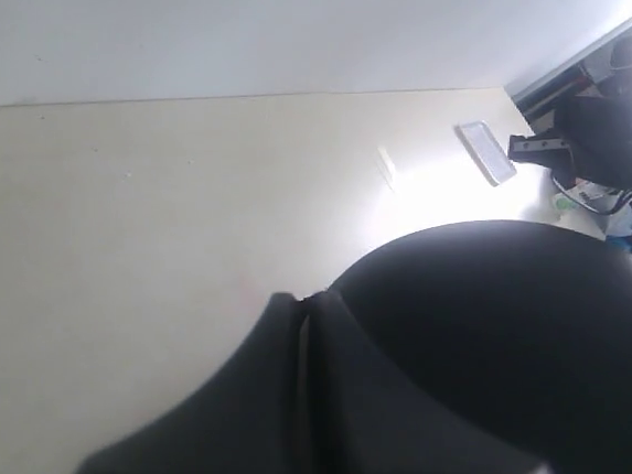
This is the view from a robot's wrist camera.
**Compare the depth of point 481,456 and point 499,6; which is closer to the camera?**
point 481,456

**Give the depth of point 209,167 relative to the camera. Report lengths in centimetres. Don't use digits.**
sixty-four centimetres

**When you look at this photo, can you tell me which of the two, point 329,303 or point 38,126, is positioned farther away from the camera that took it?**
point 38,126

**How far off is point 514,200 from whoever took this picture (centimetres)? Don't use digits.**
one hundred thirty-five centimetres

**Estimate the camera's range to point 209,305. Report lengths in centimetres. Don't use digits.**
fifty-four centimetres

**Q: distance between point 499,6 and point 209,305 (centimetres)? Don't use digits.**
eighty centimetres

